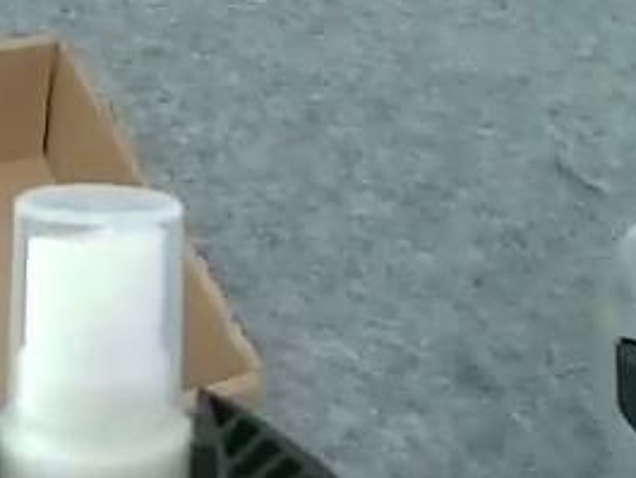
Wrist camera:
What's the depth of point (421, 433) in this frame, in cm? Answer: 43 cm.
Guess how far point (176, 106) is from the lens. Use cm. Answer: 52 cm.
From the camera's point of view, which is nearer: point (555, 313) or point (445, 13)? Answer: Point (555, 313).
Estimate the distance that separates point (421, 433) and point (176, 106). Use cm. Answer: 20 cm.
